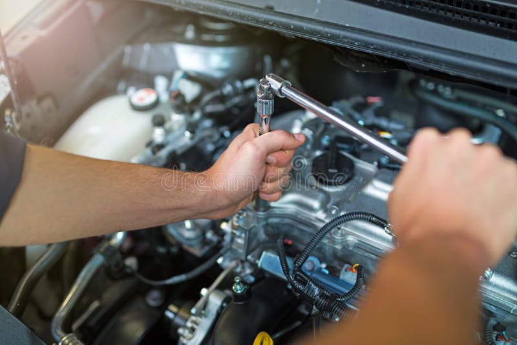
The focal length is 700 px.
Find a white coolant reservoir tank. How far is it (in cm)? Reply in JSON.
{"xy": [109, 130], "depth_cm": 112.3}
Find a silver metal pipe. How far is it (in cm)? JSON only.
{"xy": [335, 117], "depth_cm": 78.5}
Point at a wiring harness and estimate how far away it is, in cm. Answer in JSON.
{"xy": [313, 287], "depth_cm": 83.0}
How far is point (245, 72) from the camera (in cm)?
124.9
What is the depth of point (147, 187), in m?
0.83
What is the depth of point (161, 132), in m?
1.10
